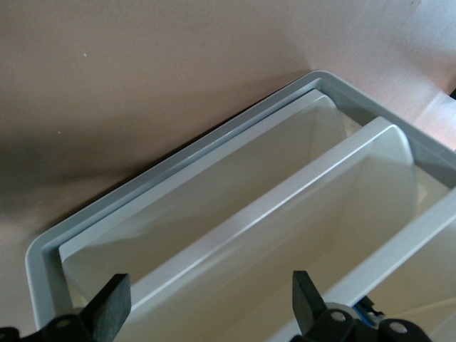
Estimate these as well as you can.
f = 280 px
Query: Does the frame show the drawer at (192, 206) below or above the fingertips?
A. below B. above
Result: B. above
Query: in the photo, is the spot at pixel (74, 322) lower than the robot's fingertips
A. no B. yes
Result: B. yes
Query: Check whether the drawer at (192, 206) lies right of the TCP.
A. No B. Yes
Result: A. No
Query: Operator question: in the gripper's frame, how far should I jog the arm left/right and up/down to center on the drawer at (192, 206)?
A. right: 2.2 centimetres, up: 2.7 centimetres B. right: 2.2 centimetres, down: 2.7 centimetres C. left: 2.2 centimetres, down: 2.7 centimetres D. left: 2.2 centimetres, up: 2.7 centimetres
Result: D. left: 2.2 centimetres, up: 2.7 centimetres
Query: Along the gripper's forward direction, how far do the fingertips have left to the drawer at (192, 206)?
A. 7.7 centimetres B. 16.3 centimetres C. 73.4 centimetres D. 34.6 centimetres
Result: A. 7.7 centimetres
